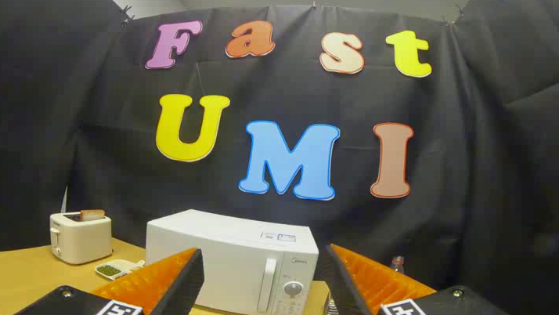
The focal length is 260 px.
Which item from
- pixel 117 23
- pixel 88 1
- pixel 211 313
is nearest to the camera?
pixel 211 313

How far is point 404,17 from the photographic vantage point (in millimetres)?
949

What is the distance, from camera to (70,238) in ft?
1.71

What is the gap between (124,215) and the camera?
913mm

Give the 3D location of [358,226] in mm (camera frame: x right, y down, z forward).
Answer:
(267, 266, 813)

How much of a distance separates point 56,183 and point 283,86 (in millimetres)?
1129

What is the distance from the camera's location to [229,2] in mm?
2111

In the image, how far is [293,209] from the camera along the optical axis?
33.75 inches

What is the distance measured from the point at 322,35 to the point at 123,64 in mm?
975

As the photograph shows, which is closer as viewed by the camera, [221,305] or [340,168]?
[221,305]

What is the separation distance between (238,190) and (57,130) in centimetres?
88.3

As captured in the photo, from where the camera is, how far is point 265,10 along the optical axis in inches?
41.66

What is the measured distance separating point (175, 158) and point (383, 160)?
765 millimetres

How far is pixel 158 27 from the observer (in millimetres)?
1085

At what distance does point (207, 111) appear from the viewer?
37.92 inches

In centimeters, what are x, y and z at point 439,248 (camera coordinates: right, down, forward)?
(56.9, 37.0, 72.7)

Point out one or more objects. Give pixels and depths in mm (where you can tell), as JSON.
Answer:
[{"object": "worktop", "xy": [16, 280]}, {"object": "shut microwave", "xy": [227, 260], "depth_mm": 504}]

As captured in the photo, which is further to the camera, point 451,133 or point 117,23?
point 117,23
